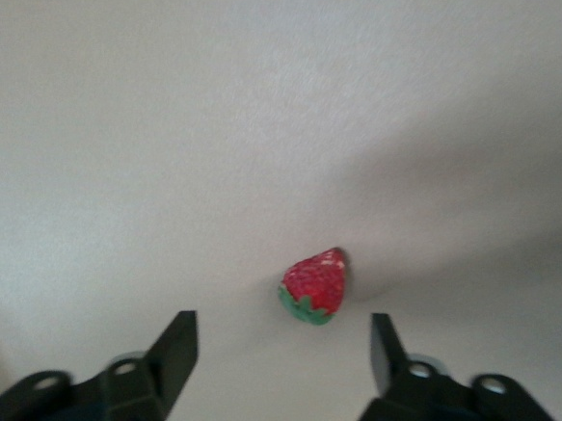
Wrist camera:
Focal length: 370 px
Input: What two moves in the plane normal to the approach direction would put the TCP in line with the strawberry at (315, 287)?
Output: Right 1.3 centimeters, up 1.0 centimeters.
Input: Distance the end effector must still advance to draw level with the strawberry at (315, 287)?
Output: 2.0 centimeters.
